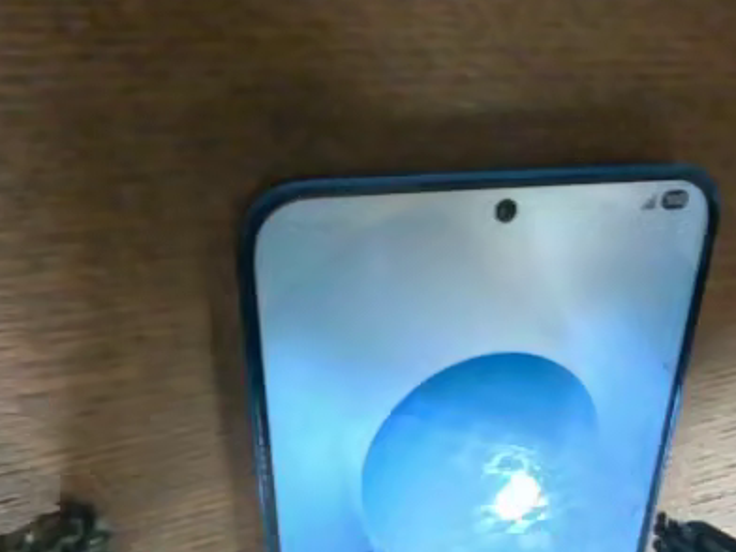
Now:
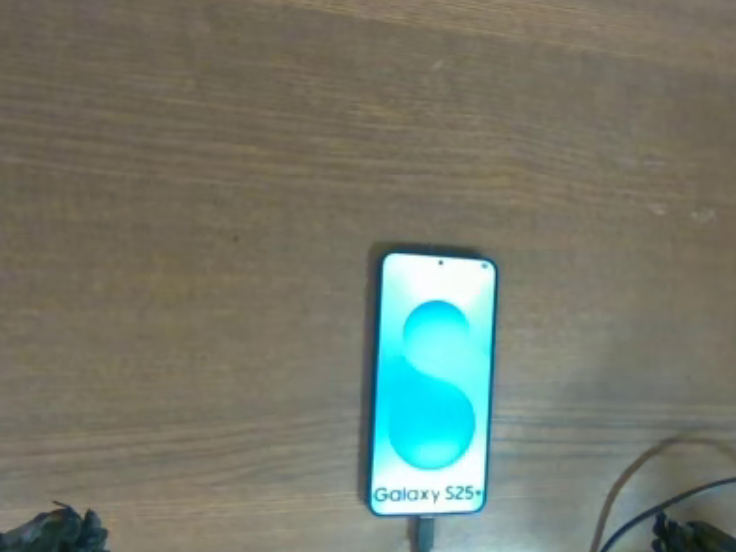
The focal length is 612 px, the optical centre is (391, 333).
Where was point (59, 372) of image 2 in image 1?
out of view
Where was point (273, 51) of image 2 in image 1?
out of view
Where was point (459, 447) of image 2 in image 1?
out of view
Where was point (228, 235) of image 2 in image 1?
out of view
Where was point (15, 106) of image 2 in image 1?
out of view
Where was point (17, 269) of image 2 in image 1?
out of view
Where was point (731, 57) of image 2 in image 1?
out of view
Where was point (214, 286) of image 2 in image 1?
out of view
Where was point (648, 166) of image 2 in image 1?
out of view
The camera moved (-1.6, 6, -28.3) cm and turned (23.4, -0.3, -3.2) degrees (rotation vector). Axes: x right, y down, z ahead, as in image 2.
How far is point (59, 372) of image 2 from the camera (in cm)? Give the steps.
In image 1: out of view, so can't triangulate
Estimated depth: about 32.2 cm
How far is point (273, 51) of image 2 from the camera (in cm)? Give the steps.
In image 1: out of view, so can't triangulate
Estimated depth: about 35.1 cm
